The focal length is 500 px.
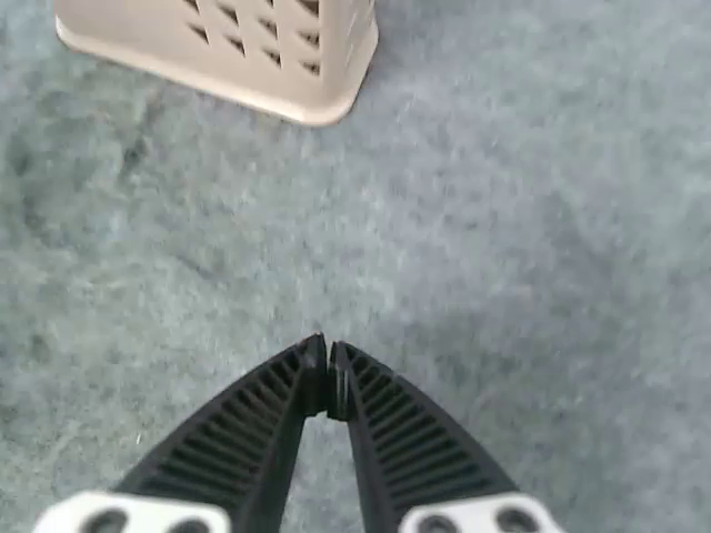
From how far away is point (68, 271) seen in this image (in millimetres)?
197

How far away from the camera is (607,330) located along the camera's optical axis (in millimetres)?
195

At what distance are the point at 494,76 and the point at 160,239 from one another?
0.162 meters

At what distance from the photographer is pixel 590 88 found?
8.96 inches

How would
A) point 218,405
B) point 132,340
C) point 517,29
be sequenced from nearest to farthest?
point 218,405
point 132,340
point 517,29

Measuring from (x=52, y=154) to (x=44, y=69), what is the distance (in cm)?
4.4

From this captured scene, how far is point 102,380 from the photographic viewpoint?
0.185 meters

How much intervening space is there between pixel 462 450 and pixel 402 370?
0.326 feet

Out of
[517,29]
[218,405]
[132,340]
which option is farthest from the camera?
[517,29]

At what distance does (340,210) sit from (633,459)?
0.143 m

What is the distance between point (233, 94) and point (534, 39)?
0.141m

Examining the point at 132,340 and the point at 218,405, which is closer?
the point at 218,405

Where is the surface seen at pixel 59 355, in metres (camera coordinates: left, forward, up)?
(0.108, 0.187, -0.034)

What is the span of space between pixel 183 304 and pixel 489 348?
118 mm

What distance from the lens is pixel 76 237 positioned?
20.1 centimetres

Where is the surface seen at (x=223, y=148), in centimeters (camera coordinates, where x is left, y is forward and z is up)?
(5.4, 21.5, 4.9)

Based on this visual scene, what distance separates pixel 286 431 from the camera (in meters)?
0.100

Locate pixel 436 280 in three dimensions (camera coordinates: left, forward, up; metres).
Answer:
(-0.034, 0.200, -0.007)

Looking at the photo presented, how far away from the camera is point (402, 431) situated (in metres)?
0.096

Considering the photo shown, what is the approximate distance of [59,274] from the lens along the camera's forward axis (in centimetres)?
19.6

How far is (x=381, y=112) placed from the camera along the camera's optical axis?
222 millimetres

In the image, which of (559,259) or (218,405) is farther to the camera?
(559,259)
